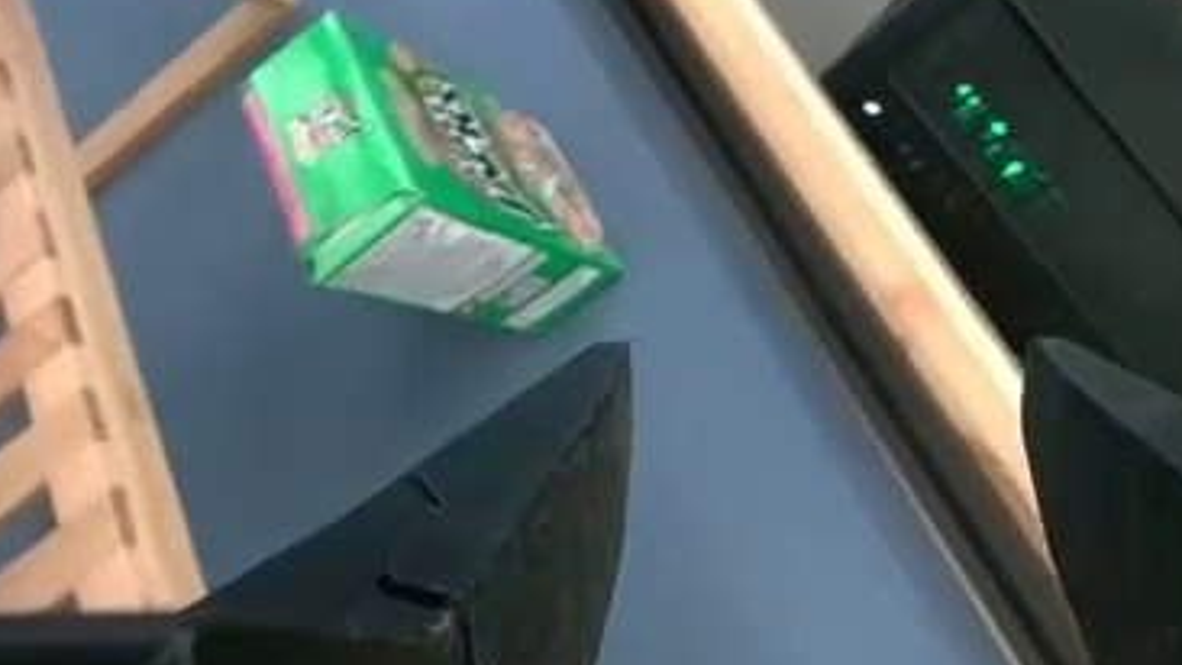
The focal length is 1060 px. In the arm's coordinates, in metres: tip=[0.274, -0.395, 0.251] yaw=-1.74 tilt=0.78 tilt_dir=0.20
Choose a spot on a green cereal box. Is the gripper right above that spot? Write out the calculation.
Green cereal box: pixel (440, 211)
Spot straight below the gripper: (1050, 553)
Error right in the picture ≈ -0.150 m
Error up in the picture ≈ 0.089 m
Picture right, in the arm's axes = (cos(yaw), sin(yaw)) = (cos(-1.74), sin(-1.74)) = (-0.168, -0.986)
Picture up, in the arm's axes = (-sin(yaw), cos(yaw)) = (0.986, -0.168)
Move = error right * picture right + error up * picture up = -0.150 * (-0.168, -0.986) + 0.089 * (0.986, -0.168) = (0.113, 0.133) m
Goal = tip + move = (0.274, -0.395) + (0.113, 0.133) = (0.387, -0.262) m
Distance to move = sqrt(0.113^2 + 0.133^2) = 0.175 m
Lined up (within 0.02 m)? 0.175 >= 0.02, so no
